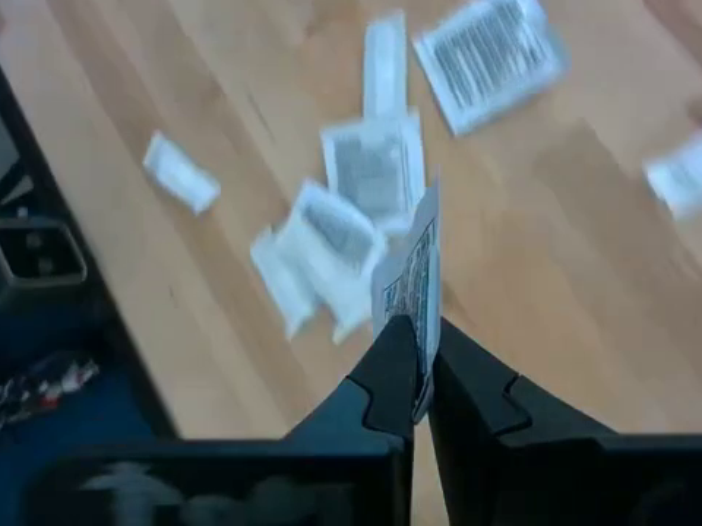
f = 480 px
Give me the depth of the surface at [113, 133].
307 mm.
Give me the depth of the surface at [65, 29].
326 mm.
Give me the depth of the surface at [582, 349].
192 mm.
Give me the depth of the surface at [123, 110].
303 mm.
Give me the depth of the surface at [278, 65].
254 mm.
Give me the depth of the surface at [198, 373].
280 mm.
